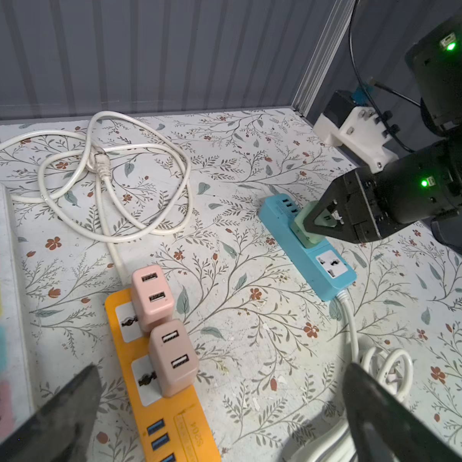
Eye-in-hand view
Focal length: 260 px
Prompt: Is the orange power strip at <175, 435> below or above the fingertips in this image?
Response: Below.

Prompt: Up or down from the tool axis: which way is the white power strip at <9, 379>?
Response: Down.

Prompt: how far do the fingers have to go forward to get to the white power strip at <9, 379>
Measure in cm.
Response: 6.2 centimetres.

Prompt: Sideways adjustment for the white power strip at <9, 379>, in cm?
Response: Left by 15.6 centimetres.

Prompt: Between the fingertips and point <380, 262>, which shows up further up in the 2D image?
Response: Point <380, 262>.

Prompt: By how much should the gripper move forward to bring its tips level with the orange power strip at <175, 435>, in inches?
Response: 1.8 inches.

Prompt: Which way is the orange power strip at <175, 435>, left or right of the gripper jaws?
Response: Left.

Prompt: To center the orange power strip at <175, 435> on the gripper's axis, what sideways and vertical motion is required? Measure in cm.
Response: Left by 3.3 centimetres / down by 12.8 centimetres.

